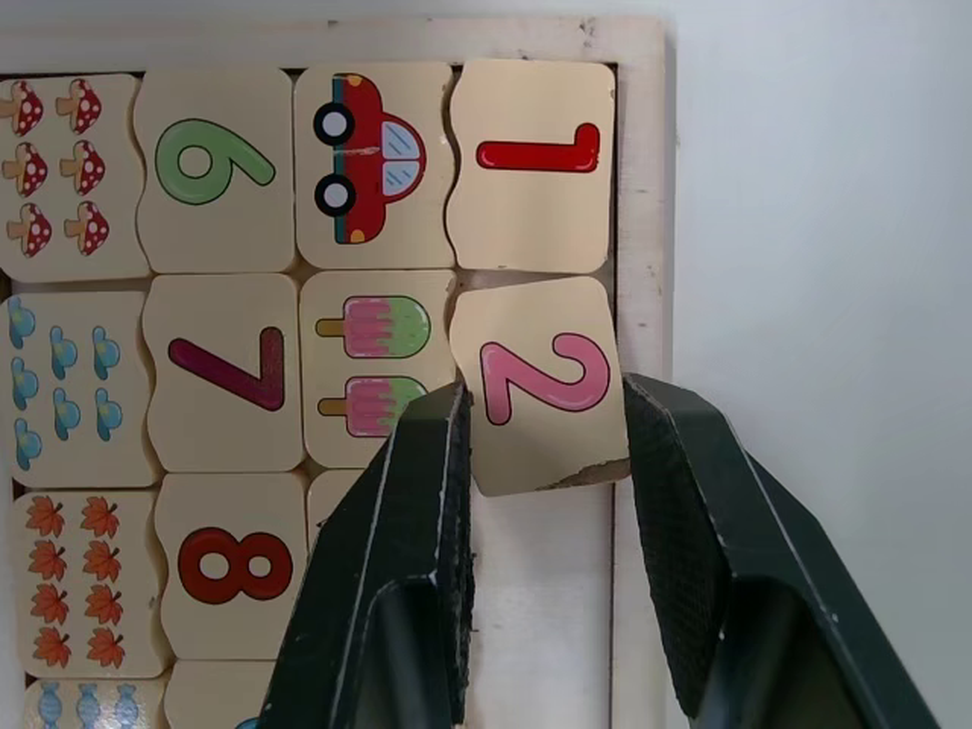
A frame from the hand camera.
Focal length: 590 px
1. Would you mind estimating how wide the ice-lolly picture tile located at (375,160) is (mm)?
27
